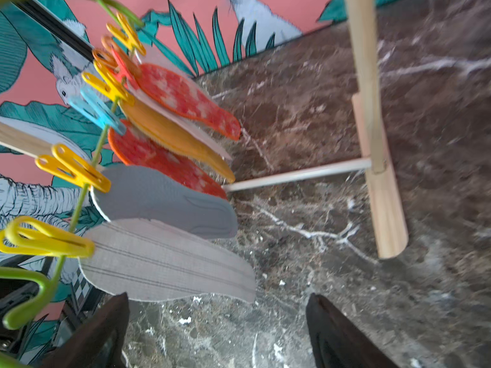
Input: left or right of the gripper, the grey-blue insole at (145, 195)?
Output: left
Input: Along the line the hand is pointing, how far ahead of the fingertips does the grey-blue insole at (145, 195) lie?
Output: 14.6 centimeters
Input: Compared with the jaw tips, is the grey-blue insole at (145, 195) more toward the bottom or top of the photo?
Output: top
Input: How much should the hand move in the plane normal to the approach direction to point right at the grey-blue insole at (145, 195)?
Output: 8.1 centimeters to the left, 3.1 centimeters down
